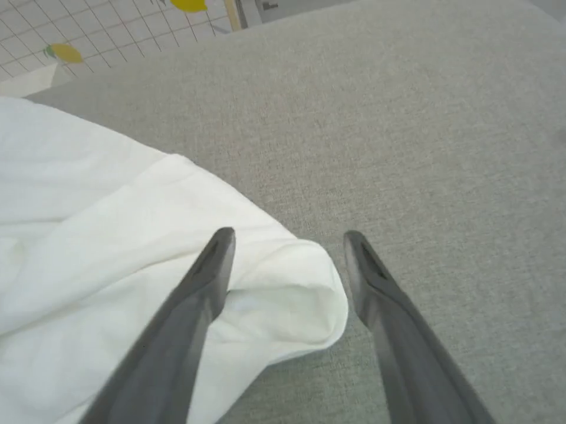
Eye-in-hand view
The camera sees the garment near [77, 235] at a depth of 6.5 inches.
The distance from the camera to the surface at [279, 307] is 5.8 inches.
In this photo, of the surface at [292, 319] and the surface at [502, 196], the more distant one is the surface at [502, 196].
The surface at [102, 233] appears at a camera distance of 6.6 inches.
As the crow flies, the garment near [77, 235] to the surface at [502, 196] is 9.9 inches.
